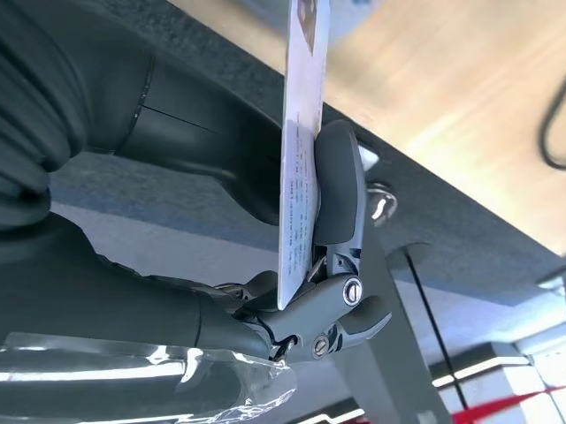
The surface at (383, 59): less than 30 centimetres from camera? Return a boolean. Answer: true
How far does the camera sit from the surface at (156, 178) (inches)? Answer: about 51.1 inches
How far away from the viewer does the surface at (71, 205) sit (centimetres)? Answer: about 133.5 centimetres
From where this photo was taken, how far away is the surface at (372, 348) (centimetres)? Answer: about 90.7 centimetres
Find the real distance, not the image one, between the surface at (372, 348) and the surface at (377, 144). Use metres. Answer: about 0.744 metres
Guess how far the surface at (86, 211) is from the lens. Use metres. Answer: about 1.368 metres
